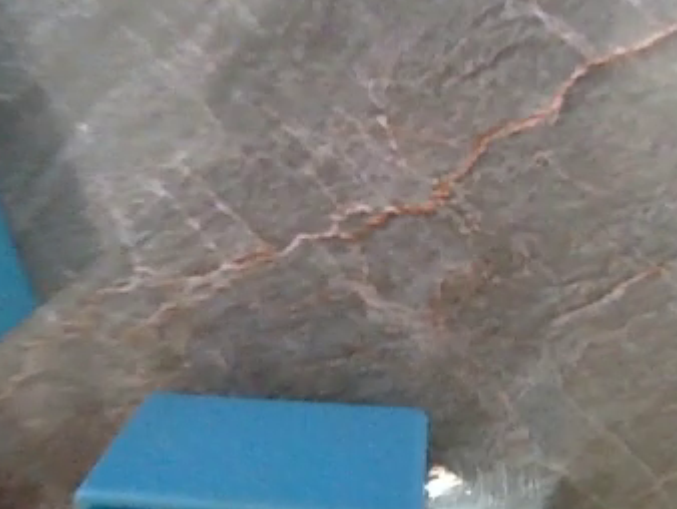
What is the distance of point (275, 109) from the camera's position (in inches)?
3.18

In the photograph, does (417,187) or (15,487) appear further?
(15,487)

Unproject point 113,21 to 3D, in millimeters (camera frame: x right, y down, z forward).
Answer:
(-23, -24, 80)

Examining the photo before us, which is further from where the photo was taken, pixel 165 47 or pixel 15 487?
pixel 15 487

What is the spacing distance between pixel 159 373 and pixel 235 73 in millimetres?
37

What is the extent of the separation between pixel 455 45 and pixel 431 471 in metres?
0.05

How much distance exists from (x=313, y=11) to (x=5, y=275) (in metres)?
0.04

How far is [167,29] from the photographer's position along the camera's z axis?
0.08 m

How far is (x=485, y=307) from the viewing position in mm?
85

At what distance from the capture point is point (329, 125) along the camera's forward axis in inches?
3.17

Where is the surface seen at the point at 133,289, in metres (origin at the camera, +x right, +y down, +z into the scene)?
(-0.024, 0.004, 0.090)

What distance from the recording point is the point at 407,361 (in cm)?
8.8

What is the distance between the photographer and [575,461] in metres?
0.09

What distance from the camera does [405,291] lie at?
85 mm

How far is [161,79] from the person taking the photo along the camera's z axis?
0.08 meters

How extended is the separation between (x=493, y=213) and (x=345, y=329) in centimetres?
2.1

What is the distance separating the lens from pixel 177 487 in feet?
0.25

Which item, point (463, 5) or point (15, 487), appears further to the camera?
point (15, 487)

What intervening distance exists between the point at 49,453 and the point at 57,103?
0.04 meters

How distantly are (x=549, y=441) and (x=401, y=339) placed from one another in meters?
0.02

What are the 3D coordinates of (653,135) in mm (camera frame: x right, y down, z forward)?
(30, -11, 77)
